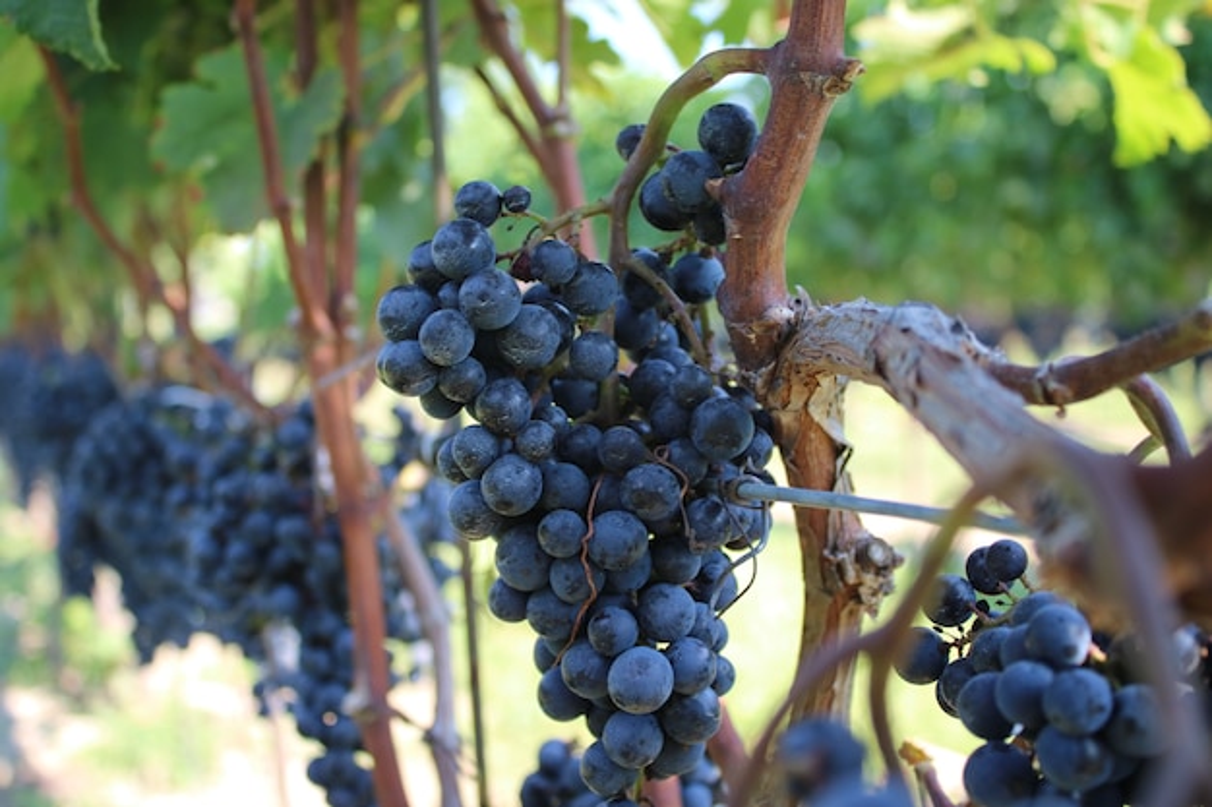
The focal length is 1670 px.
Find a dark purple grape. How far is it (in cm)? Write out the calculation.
Pixel: (1073, 759)
Opposite edges: (1034, 744), (1110, 773)
Span in the image = √((1110 − 1034)² + (773 − 744)²) = 81 px
True span ≈ 1.7 cm
Distance from the camera = focal length × true span ÷ span in the image = 1670 × 1.7 ÷ 81 = 35.0 cm
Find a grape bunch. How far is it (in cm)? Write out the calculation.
Pixel: (591, 465)
Opposite edges: (492, 186), (678, 773)
Span in the image = √((678 − 492)² + (773 − 186)²) = 616 px
True span ≈ 15.6 cm
Distance from the camera = focal length × true span ÷ span in the image = 1670 × 15.6 ÷ 616 = 42.3 cm
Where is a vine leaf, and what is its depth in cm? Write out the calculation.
Pixel: (233, 134)
Opposite edges: (165, 167), (339, 82)
Span in the image = √((339 − 165)² + (167 − 82)²) = 194 px
True span ≈ 8.2 cm
Distance from the camera = focal length × true span ÷ span in the image = 1670 × 8.2 ÷ 194 = 70.6 cm
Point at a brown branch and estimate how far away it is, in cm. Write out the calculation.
Pixel: (124, 252)
Opposite edges: (39, 47), (256, 415)
Span in the image = √((256 − 39)² + (415 − 47)²) = 427 px
True span ≈ 20.7 cm
Distance from the camera = focal length × true span ÷ span in the image = 1670 × 20.7 ÷ 427 = 81.0 cm
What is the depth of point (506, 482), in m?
0.415
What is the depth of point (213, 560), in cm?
72.1
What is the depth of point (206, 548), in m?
0.718
